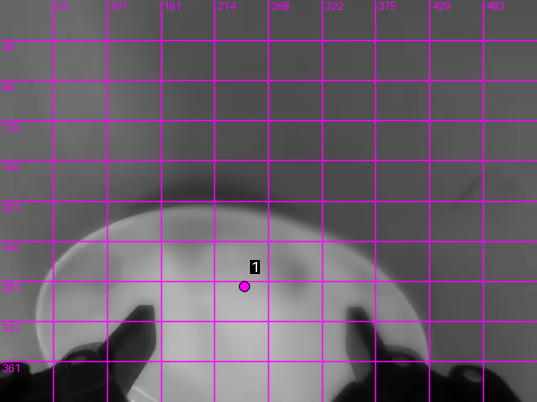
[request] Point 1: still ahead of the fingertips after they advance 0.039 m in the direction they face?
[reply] no
